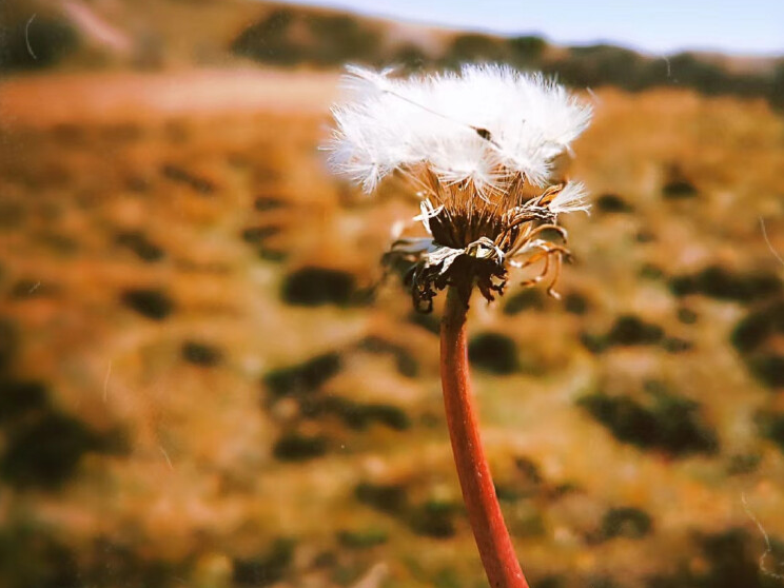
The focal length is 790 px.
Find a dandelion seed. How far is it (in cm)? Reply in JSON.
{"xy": [465, 167], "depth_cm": 10.6}
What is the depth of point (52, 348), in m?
0.153
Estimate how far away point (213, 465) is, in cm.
15.1
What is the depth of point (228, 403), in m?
0.156
